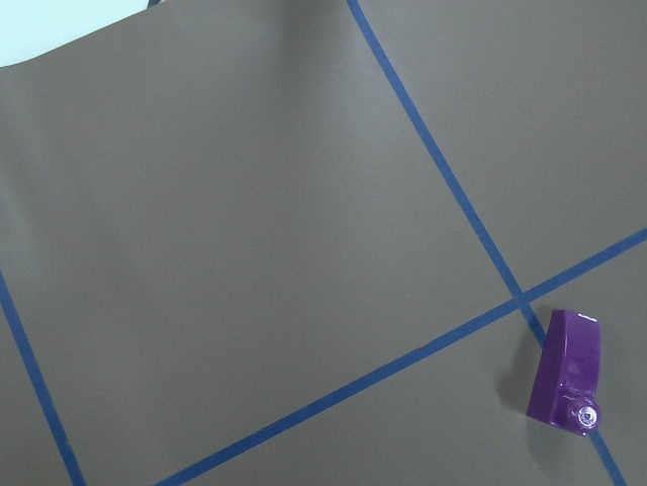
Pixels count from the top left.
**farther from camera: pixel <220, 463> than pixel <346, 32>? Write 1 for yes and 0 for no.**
0

